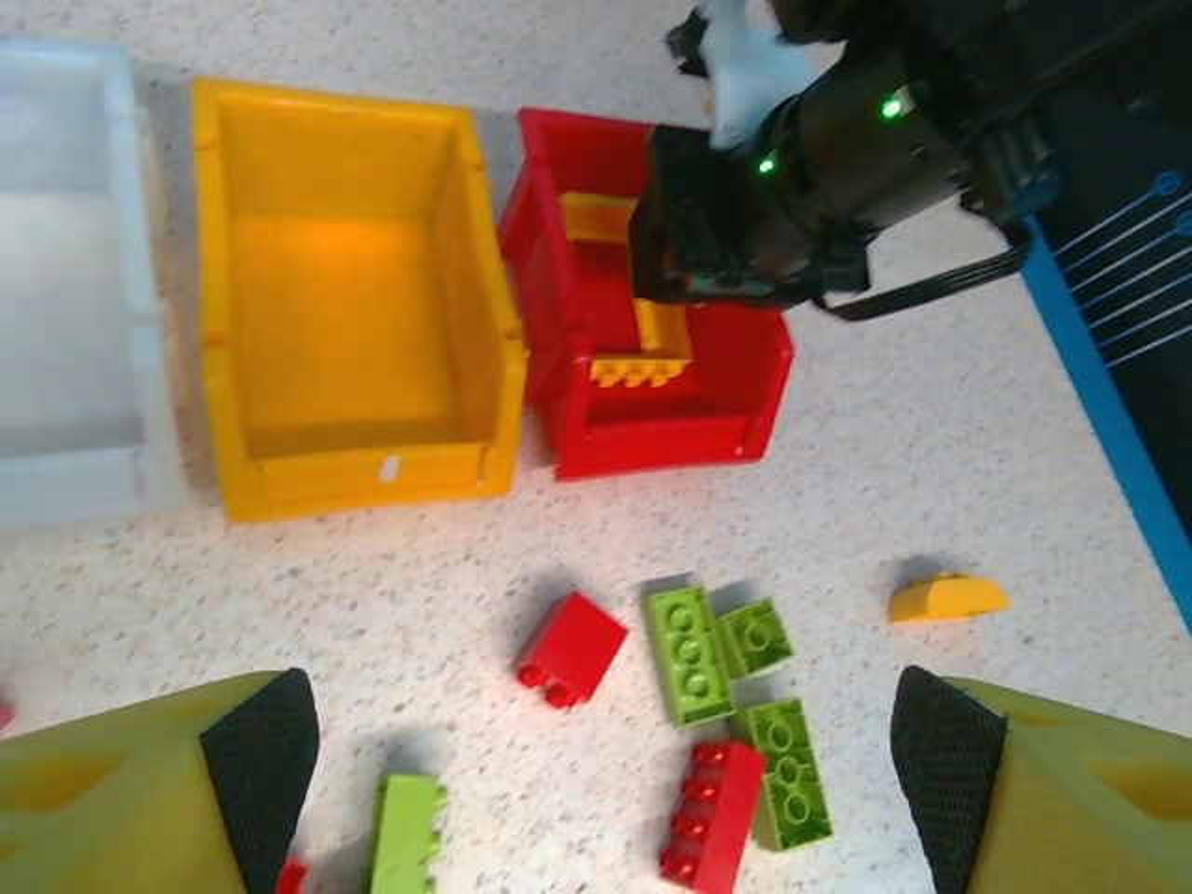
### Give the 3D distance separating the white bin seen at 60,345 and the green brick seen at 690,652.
roughly 32.0 cm

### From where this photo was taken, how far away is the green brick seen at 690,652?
roughly 36.1 cm

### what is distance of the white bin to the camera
roughly 31.2 cm

